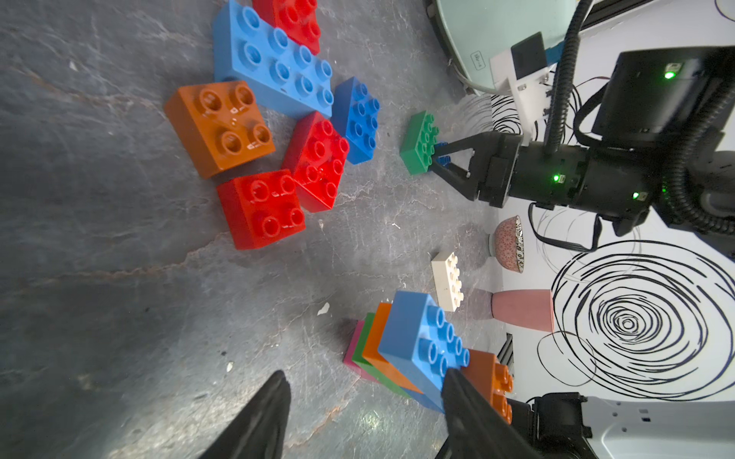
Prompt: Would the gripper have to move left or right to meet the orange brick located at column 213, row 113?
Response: Left.

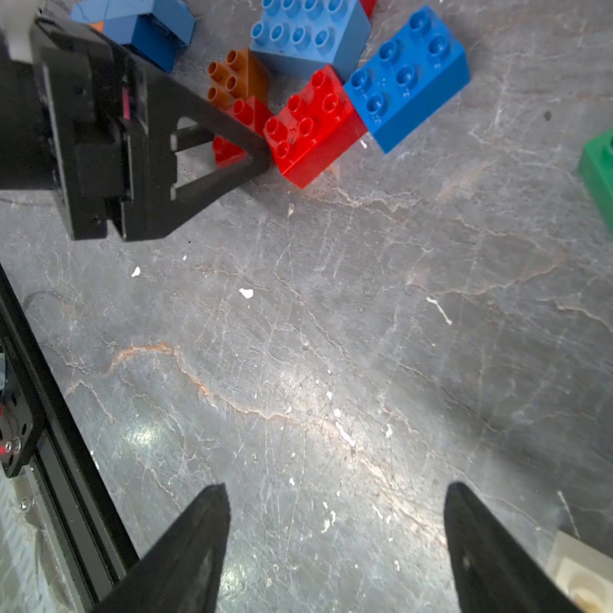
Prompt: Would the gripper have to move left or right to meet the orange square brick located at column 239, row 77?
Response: Left.

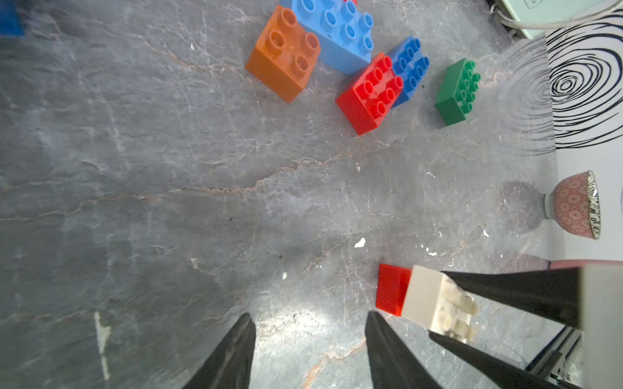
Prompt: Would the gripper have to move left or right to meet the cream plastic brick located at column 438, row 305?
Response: Right.

